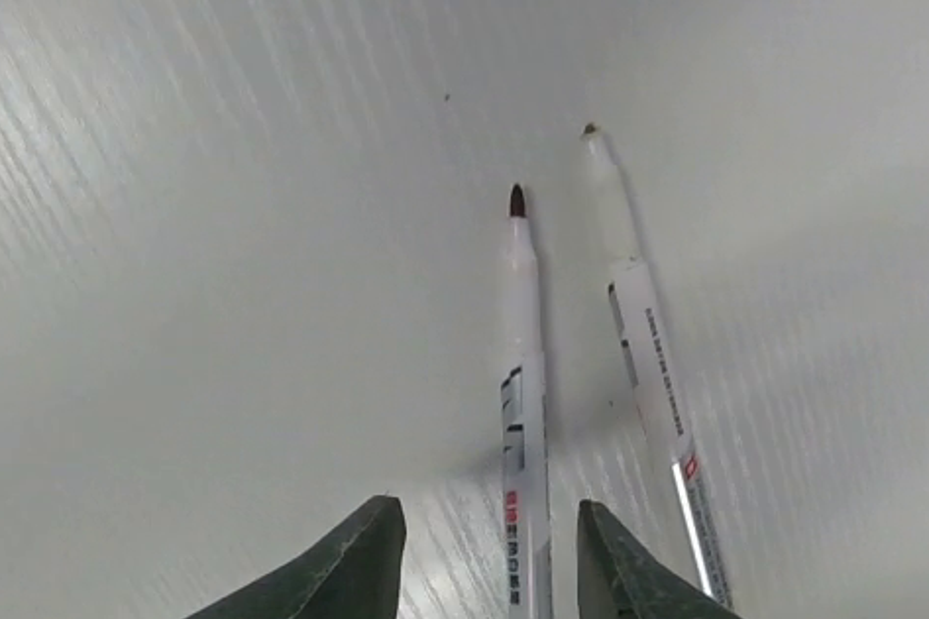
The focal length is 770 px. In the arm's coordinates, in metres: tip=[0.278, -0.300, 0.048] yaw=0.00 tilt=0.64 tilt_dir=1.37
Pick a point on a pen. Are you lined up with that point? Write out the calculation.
Pen: pixel (525, 450)
Spot straight below the gripper: (507, 469)
Gap right in the image ≈ 0.004 m
Gap up in the image ≈ 0.005 m
Image right, in the arm's axes = (cos(yaw), sin(yaw)) = (cos(0.00), sin(0.00)) = (1.000, 0.000)
Image up, in the arm's axes = (-sin(yaw), cos(yaw)) = (0.000, 1.000)
Move = gap right × image right + gap up × image up = 0.004 × (1.000, 0.000) + 0.005 × (0.000, 1.000) = (0.004, 0.005) m
Goal = tip + move = (0.278, -0.300) + (0.004, 0.005) = (0.282, -0.295) m
Length of the move = √(0.004² + 0.005²) = 0.006 m
Lined up (within 0.02 m)? 0.006 < 0.02, so yes
